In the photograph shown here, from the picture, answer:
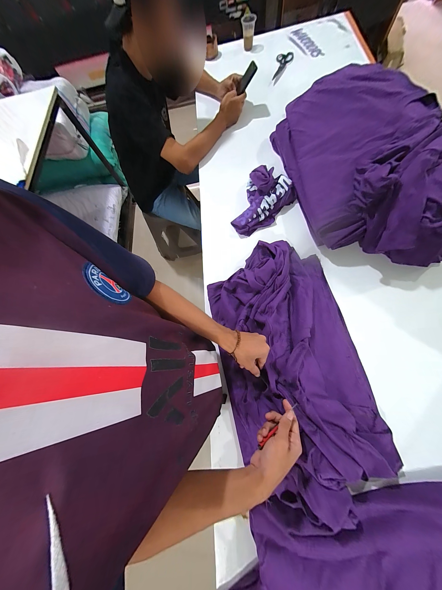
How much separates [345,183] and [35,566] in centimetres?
77.4

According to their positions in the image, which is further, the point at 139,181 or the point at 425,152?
the point at 139,181

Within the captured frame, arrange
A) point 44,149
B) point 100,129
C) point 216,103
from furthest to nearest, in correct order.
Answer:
1. point 100,129
2. point 44,149
3. point 216,103

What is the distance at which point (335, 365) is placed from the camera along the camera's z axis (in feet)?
1.579

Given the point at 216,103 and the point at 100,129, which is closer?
the point at 216,103

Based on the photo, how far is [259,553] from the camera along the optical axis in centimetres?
37.8

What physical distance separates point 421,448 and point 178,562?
4.716 ft

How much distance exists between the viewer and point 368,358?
0.491m

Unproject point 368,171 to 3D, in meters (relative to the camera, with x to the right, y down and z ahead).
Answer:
(0.365, -0.305, 0.460)

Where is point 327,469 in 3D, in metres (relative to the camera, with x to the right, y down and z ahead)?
(0.212, 0.347, 0.370)

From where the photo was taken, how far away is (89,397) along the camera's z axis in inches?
6.57

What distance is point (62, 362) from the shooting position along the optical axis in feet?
0.509

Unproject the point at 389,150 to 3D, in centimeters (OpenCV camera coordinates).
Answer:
(42.5, -36.2, 46.9)

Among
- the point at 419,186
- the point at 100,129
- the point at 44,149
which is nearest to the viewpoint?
the point at 419,186

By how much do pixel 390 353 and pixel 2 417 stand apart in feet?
2.269

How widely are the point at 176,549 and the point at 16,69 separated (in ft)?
11.132

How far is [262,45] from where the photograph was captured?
84.1 cm

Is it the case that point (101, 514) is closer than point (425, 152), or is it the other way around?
point (101, 514)

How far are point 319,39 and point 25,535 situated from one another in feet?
4.974

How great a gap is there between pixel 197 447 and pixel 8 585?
0.248 meters

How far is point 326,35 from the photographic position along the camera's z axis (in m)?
0.779

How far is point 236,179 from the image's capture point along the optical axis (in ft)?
2.637

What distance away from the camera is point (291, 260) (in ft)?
1.876
